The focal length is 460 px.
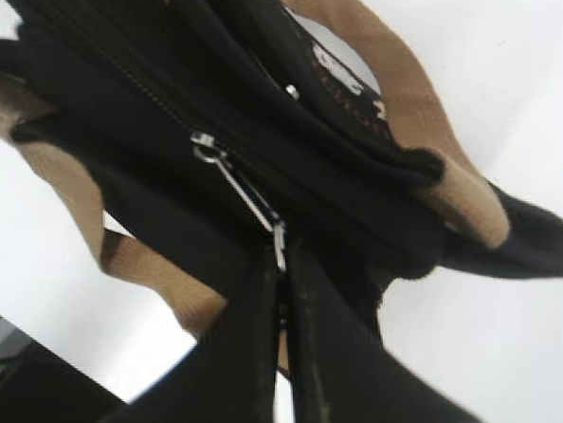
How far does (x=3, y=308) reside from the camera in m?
0.32

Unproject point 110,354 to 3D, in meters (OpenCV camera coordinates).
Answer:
(-0.115, 0.096, 0.323)

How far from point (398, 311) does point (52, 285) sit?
9.16 inches

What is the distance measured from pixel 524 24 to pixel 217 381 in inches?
12.41

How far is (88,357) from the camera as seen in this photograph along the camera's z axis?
0.32m

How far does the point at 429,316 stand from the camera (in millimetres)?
316

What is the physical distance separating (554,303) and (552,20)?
18.6 centimetres

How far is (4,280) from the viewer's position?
0.32m

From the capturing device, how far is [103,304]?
0.32 m

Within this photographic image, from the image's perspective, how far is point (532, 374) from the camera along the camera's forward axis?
31.9 centimetres

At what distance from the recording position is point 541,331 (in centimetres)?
31.6

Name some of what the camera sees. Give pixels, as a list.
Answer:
- zipper (233, 181)

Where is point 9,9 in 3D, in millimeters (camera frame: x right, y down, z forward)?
(-177, -131, 301)

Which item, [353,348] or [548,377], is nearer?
[353,348]

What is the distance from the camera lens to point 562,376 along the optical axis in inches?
12.55

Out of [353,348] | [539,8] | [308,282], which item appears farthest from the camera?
[539,8]

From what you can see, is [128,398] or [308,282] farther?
[128,398]

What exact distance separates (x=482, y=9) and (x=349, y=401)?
303 mm
